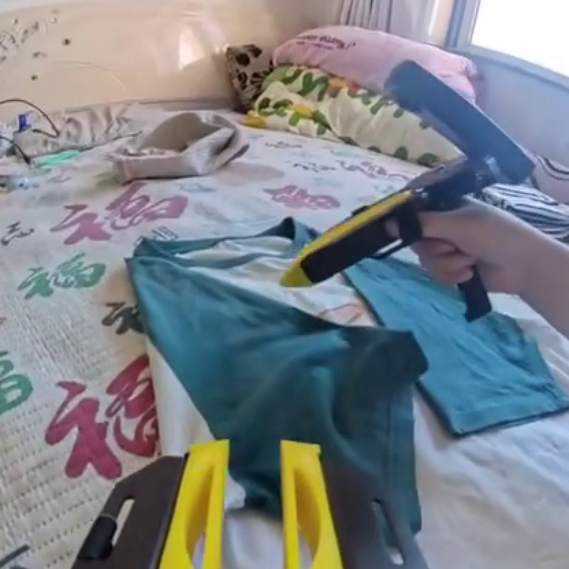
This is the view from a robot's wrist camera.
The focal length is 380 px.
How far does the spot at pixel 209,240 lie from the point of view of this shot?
Approximately 498 millimetres.
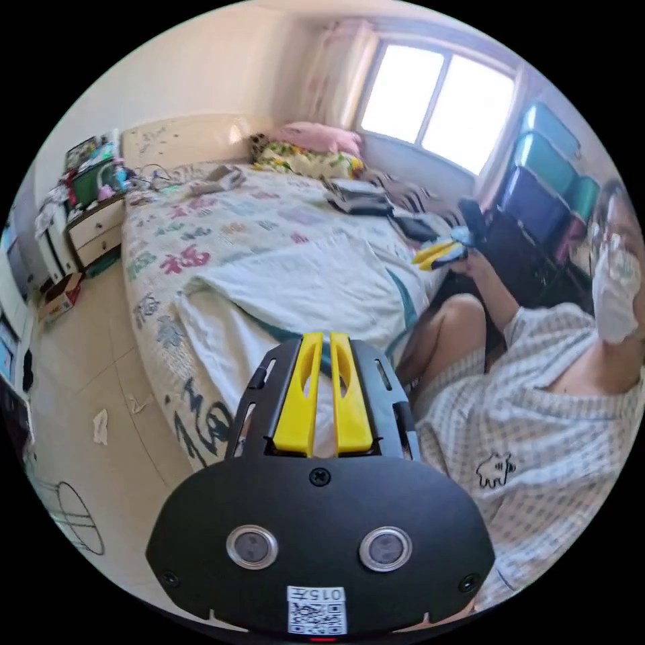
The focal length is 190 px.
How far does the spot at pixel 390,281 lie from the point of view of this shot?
Approximately 431 millimetres.
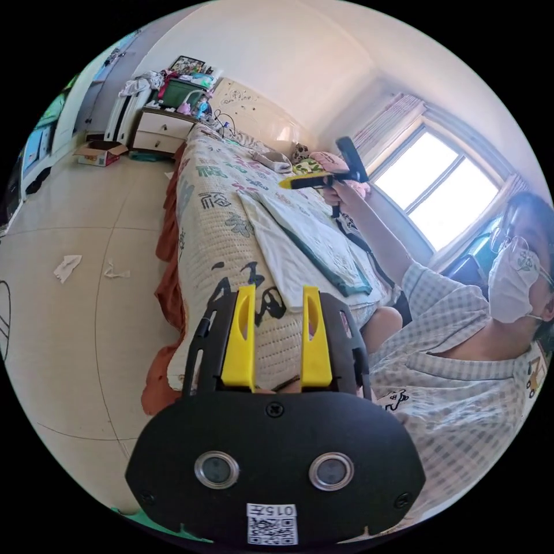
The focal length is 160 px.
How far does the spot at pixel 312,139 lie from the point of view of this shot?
Approximately 1805 millimetres.
